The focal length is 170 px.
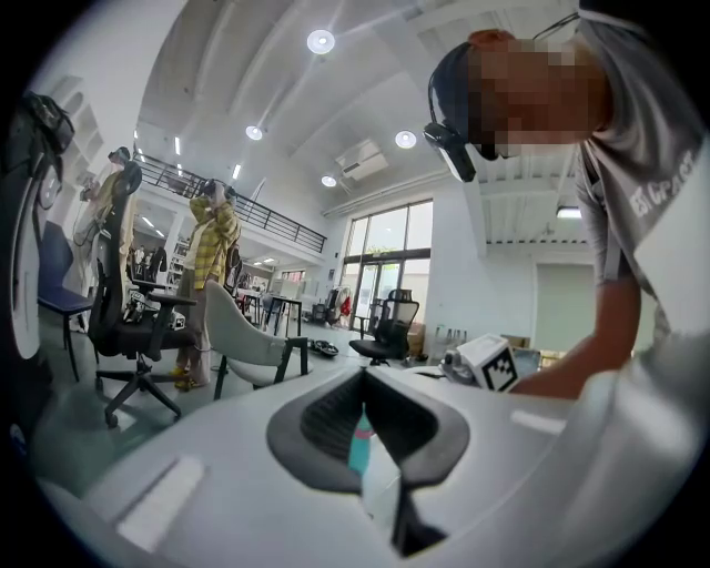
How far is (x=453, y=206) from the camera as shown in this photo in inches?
155.16

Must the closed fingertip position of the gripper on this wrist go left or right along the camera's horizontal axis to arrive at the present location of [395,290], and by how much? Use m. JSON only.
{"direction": "right", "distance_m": 0.481}

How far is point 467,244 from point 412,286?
1833 mm

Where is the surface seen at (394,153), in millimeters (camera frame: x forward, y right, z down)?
(4327, 1107, -4033)

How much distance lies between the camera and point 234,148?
4.269 m

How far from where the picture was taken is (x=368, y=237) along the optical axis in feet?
19.905

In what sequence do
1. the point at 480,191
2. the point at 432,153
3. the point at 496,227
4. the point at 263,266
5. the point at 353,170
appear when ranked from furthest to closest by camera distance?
1. the point at 263,266
2. the point at 353,170
3. the point at 432,153
4. the point at 496,227
5. the point at 480,191

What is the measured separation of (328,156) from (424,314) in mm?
6057

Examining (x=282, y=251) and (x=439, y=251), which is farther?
(x=282, y=251)

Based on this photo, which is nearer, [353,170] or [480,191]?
[480,191]

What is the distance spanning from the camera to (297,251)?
6.240 metres

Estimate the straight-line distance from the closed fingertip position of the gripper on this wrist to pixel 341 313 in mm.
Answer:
5279

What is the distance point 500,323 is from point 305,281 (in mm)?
6867

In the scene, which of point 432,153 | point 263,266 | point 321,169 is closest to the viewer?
point 432,153

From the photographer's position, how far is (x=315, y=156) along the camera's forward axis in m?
5.160

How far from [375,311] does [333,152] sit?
5.507 meters

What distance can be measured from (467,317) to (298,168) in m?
7.872

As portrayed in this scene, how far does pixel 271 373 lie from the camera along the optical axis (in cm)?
64.9

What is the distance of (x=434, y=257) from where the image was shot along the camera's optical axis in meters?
4.079

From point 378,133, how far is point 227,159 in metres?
5.843

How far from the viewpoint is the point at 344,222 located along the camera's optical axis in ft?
22.001

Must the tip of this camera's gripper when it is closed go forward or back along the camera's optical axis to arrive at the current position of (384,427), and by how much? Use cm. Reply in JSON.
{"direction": "back", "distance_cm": 2.9}

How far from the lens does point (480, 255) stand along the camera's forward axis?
10.644ft

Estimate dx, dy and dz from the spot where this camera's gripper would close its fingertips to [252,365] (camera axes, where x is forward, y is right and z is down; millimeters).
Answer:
(562, -511, 334)

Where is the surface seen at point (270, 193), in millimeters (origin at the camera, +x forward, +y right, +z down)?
(5570, -3412, -3516)

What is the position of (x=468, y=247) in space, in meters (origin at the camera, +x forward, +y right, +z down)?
(3.530, 2.631, -0.870)

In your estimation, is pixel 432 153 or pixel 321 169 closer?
pixel 432 153
